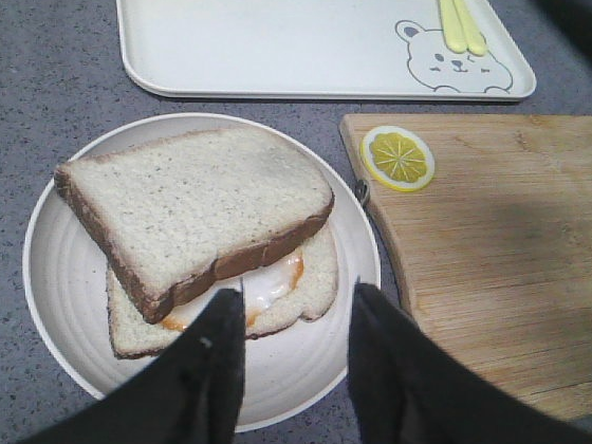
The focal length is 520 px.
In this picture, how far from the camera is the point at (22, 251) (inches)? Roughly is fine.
12 in.
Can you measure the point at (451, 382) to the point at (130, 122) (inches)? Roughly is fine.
13 in.
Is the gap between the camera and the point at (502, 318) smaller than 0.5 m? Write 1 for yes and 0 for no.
1
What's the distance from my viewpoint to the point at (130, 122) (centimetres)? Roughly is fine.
36 cm.
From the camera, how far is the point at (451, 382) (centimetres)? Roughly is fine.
8 cm.
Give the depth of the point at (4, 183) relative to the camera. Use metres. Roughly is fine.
0.31 m.
